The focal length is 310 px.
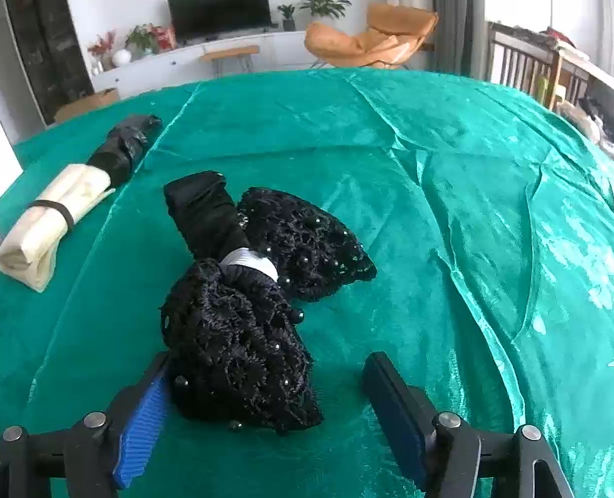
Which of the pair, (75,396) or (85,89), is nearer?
(75,396)

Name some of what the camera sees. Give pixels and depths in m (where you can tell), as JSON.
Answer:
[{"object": "black beaded lace bow", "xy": [252, 305]}, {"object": "cream roll", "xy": [51, 225], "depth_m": 0.161}, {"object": "green tablecloth", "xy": [498, 245], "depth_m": 0.166}]

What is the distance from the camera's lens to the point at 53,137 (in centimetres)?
40.5

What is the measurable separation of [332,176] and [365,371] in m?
0.144

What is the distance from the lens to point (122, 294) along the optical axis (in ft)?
0.478

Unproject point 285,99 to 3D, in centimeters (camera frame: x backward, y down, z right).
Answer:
(-35.6, -18.7, -2.2)

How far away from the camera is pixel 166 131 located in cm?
30.9

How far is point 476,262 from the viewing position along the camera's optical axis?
0.511 feet

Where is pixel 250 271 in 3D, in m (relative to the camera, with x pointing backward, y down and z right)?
(-0.109, 0.008, -0.020)

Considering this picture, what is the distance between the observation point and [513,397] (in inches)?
3.95

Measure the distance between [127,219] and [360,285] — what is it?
16.4 cm

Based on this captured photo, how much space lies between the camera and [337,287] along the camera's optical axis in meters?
0.136

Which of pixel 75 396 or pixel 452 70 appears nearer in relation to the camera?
pixel 75 396

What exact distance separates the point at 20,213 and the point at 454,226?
39.7 centimetres

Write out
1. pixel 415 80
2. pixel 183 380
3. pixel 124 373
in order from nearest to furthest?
pixel 183 380, pixel 124 373, pixel 415 80

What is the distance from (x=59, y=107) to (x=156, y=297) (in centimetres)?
353.1

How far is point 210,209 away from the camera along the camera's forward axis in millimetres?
134

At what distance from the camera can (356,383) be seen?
112mm
